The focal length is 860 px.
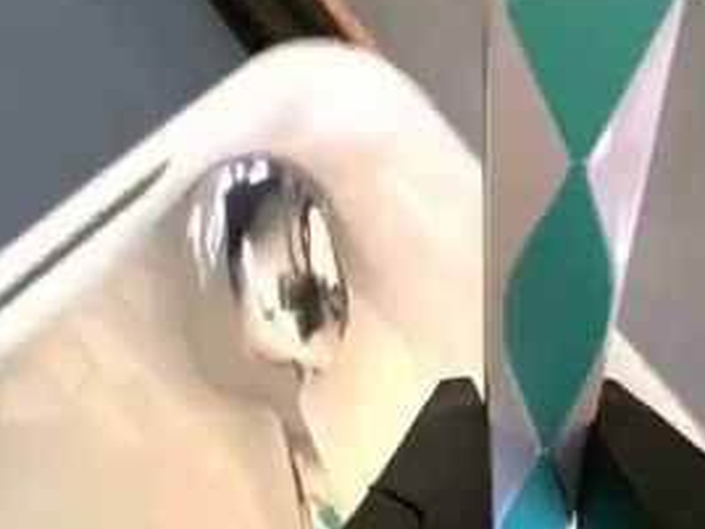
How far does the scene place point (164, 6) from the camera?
24.4cm

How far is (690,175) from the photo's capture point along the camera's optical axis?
5.134 feet

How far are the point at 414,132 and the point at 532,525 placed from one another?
0.10 meters

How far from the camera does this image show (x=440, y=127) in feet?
0.57

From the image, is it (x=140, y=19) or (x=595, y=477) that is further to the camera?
(x=140, y=19)

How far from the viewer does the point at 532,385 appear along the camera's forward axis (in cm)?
8.1

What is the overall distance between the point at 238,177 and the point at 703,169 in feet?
5.11

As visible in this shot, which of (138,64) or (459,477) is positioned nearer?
(459,477)

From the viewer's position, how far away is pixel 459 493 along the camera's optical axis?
0.07 meters

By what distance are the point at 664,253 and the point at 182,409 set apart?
4.685ft

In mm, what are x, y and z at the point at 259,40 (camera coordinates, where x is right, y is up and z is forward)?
(-26, 64, 250)

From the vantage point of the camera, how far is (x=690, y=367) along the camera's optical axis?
1483 millimetres

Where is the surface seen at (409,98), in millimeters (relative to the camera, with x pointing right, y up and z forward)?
(12, 33, 173)

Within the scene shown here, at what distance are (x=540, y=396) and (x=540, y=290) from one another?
0.01m

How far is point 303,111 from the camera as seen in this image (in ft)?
0.60

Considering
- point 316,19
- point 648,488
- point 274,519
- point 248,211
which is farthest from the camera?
point 316,19

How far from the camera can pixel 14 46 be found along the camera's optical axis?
0.23 metres

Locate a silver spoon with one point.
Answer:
(267,303)
